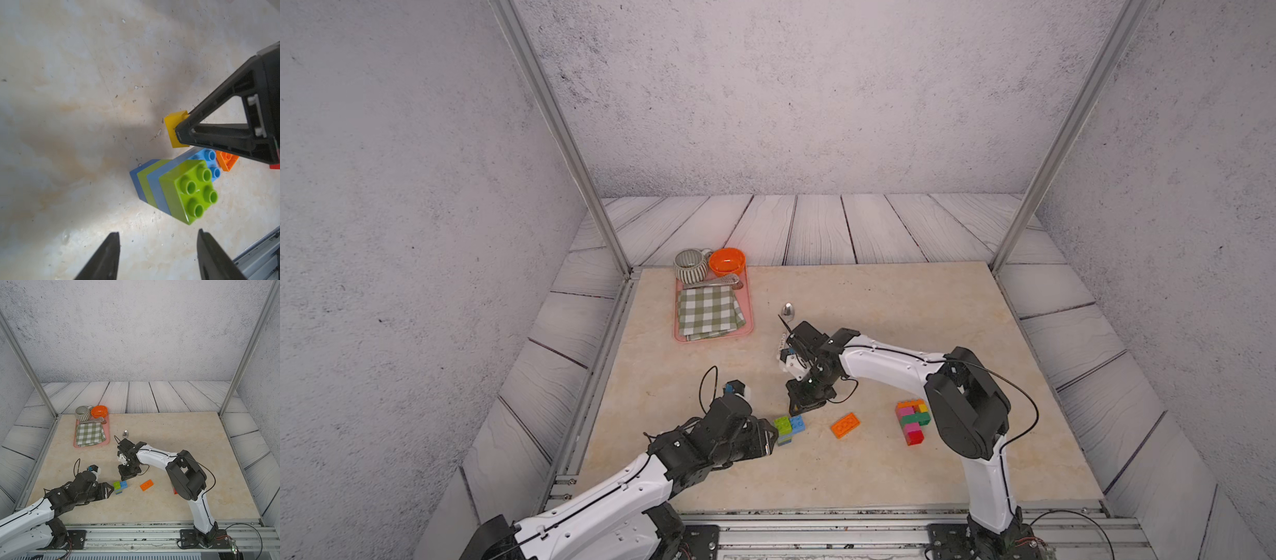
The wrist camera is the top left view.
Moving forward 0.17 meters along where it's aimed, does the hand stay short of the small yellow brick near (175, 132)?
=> No
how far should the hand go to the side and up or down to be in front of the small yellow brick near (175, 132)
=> Right 0.019 meters, then up 0.035 meters
